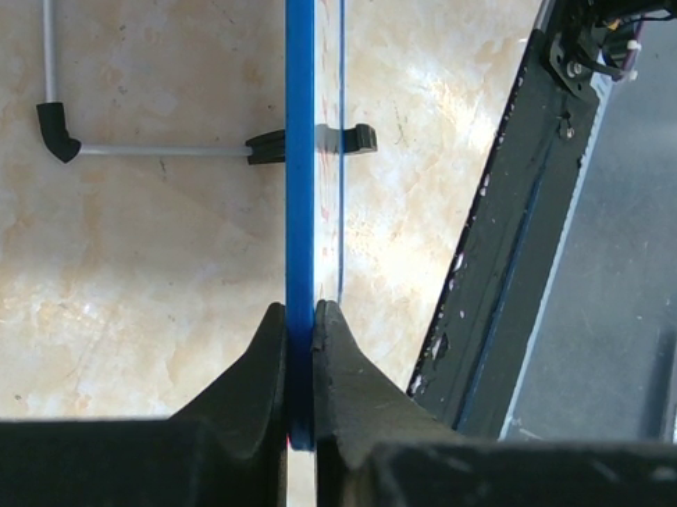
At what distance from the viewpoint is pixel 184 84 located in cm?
28.8

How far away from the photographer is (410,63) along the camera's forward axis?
1.308ft

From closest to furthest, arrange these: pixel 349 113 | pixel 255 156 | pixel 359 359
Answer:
pixel 359 359
pixel 255 156
pixel 349 113

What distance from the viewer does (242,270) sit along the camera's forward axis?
1.057ft

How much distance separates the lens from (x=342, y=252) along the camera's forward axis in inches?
14.52

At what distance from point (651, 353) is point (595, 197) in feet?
0.748

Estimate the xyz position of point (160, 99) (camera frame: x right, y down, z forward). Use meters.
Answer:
(-0.085, -0.074, 0.280)

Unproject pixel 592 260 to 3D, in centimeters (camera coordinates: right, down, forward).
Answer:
(24.0, 0.6, 58.3)

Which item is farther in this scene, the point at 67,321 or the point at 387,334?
the point at 387,334

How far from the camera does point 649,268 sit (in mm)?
673

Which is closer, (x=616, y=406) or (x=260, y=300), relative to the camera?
(x=260, y=300)

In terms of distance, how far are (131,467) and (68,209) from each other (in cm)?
25.2

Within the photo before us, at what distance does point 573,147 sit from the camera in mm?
540

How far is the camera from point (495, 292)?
484 millimetres

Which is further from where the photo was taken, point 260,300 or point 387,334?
point 387,334

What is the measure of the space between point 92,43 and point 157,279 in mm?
113

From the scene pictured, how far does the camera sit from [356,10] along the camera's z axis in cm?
36.2

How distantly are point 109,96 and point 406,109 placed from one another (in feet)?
0.665

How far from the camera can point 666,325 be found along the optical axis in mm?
717

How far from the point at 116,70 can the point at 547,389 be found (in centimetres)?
44.8

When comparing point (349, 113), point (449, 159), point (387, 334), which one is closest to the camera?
point (349, 113)

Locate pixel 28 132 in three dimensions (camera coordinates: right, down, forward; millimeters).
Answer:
(-130, -51, 243)

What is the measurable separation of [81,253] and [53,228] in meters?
0.017
